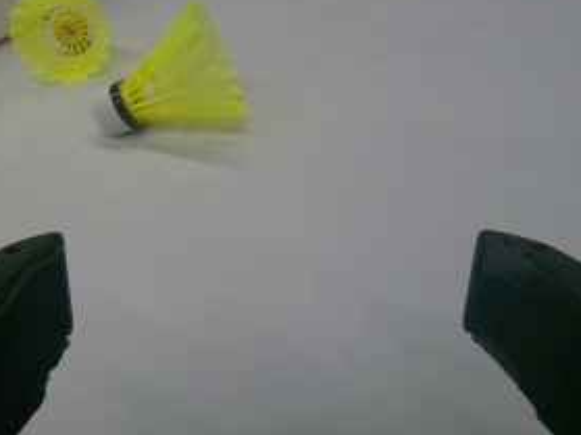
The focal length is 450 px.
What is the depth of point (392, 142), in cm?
21.9
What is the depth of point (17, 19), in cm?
30.0
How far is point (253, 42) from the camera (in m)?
0.324
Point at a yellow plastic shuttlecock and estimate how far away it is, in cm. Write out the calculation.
Pixel: (59, 32)
Edge pixels: (25, 59), (97, 2)
Size in the image = sqrt((97 - 25)^2 + (59 - 2)^2) = 92 px
Actual size ≈ 6.3 cm
Depth = focal length * actual size / size in the image = 450 * 6.3 / 92 = 30.8 cm
